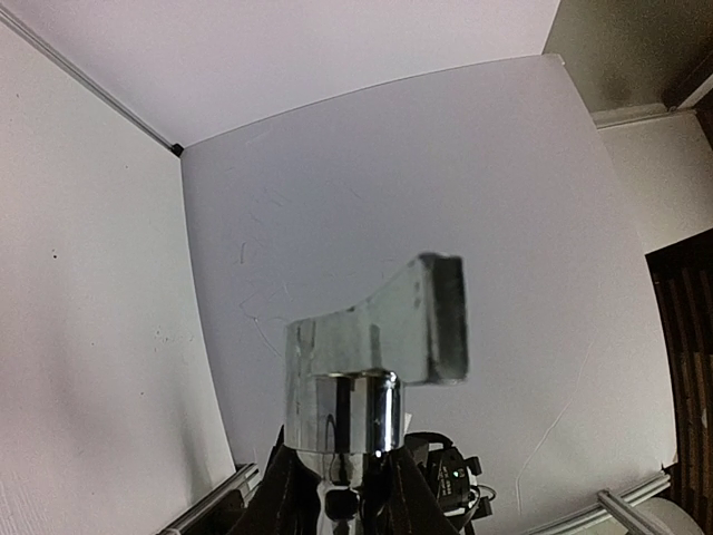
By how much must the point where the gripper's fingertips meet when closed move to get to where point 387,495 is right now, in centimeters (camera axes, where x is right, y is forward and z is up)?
(0.8, -2.5, 0.3)

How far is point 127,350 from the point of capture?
488 mm

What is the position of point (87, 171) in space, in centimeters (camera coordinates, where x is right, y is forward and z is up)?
(-39.9, 47.9, 13.8)

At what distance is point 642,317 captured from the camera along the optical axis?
0.635m

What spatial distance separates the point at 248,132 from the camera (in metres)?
0.840

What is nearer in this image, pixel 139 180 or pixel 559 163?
pixel 139 180

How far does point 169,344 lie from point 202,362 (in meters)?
0.109

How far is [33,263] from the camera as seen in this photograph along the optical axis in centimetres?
34.6

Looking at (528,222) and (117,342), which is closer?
(117,342)

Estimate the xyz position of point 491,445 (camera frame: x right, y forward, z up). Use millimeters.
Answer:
(285, 651, -362)

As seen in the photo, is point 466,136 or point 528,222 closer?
point 528,222

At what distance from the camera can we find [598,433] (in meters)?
0.614

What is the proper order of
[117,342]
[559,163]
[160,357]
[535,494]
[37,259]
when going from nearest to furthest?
1. [37,259]
2. [117,342]
3. [160,357]
4. [535,494]
5. [559,163]

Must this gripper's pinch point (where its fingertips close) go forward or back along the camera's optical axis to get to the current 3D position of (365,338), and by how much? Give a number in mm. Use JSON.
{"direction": "back", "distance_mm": 22}

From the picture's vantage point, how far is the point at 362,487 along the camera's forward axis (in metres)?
0.070

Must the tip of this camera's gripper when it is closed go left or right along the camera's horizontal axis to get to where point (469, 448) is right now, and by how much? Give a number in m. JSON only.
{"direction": "right", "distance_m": 0.240}

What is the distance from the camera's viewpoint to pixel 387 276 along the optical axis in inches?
29.14

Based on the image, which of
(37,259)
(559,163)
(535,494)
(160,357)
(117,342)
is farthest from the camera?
(559,163)

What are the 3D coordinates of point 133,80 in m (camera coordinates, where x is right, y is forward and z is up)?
(-0.404, 0.584, 0.340)

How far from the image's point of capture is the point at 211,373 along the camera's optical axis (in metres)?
0.718

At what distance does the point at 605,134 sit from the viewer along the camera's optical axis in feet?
4.039

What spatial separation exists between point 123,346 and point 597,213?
0.916 meters

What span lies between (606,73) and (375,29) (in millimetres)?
1026

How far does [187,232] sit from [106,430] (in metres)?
0.492

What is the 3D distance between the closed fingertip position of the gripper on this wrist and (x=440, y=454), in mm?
220

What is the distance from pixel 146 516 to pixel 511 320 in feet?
2.319

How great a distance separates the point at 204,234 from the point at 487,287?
60.7 cm
